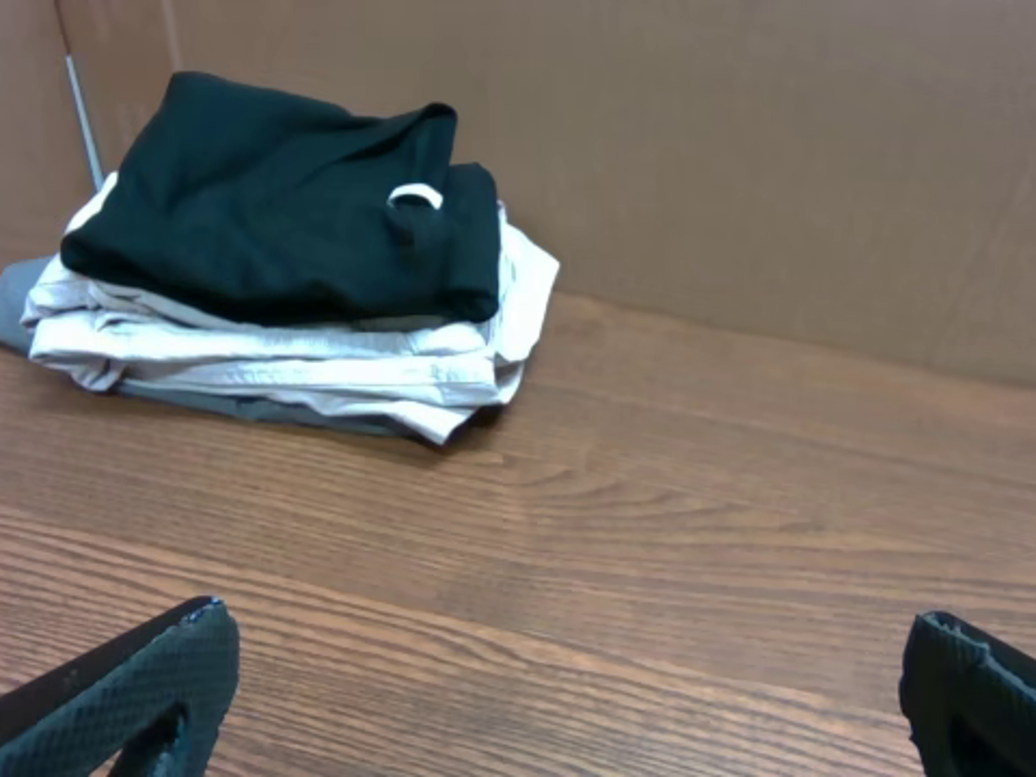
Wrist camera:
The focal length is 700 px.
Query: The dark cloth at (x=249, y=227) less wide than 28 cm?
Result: Yes
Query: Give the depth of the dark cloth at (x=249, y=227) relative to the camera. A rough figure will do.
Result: About 15 in from the camera.
